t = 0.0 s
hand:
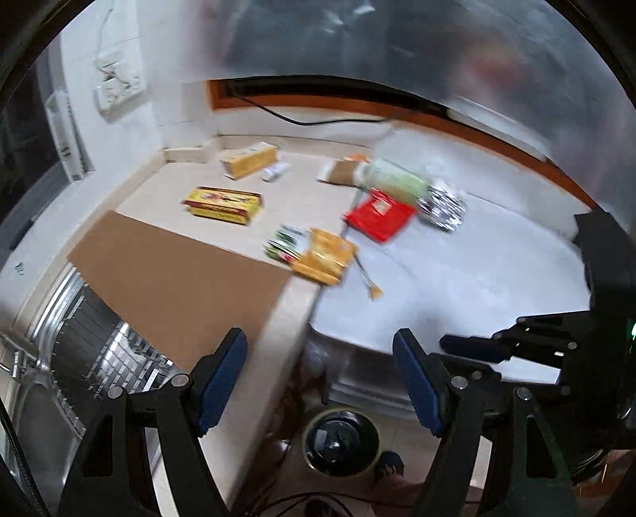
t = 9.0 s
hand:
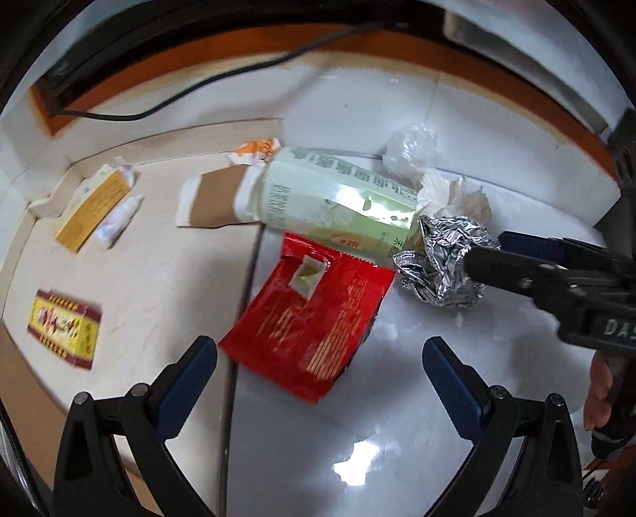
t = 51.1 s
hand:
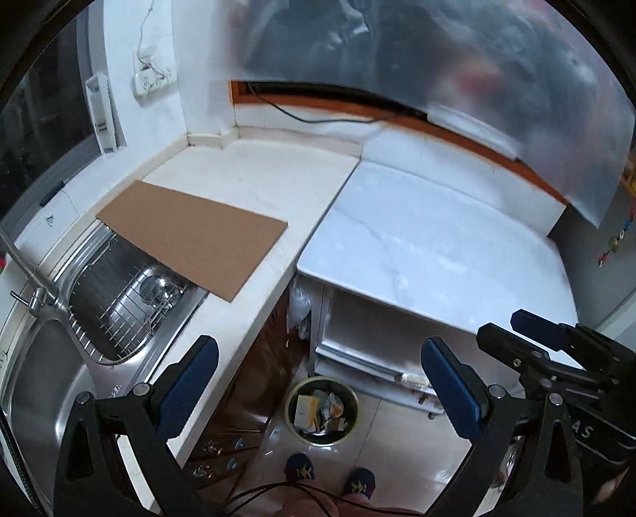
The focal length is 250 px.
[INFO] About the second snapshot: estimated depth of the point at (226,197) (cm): 18
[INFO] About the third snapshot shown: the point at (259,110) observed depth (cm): 60
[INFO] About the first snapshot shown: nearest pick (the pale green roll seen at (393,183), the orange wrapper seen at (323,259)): orange wrapper
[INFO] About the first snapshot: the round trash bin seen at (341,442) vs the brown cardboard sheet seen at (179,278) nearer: brown cardboard sheet
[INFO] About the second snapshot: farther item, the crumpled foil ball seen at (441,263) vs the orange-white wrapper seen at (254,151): orange-white wrapper
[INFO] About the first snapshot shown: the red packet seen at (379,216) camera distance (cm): 39
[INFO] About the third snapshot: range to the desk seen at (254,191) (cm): 50
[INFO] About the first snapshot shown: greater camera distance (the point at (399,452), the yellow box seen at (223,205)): point at (399,452)
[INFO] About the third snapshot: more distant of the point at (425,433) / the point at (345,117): point at (425,433)
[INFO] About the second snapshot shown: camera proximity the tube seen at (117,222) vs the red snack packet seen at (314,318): red snack packet
